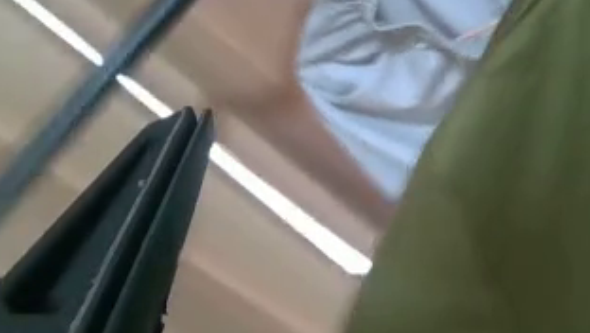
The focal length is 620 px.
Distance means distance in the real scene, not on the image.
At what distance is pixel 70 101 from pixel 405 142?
36.3cm

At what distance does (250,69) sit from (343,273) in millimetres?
281

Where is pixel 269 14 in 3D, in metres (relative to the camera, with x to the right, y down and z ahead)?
(-0.028, -0.172, 0.709)

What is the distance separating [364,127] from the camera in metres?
0.696

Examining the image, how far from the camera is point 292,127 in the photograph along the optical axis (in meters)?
0.746

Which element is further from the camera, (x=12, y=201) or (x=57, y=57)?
(x=57, y=57)

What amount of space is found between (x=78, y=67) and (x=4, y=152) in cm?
13.0

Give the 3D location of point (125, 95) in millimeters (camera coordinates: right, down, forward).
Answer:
(-166, -71, 647)

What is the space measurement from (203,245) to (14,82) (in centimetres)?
27.2

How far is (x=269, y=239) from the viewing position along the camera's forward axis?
0.748 meters

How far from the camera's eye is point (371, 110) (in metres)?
0.672

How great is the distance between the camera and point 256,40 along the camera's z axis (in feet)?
2.387

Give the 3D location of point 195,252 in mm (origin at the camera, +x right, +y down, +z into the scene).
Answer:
(-118, 104, 784)

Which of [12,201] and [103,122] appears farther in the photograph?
[103,122]

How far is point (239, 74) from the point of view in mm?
719

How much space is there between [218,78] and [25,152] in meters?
0.260

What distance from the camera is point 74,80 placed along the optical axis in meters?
0.625

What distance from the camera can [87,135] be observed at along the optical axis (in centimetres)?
66.4

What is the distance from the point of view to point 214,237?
0.752 metres

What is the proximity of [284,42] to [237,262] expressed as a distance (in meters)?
0.271
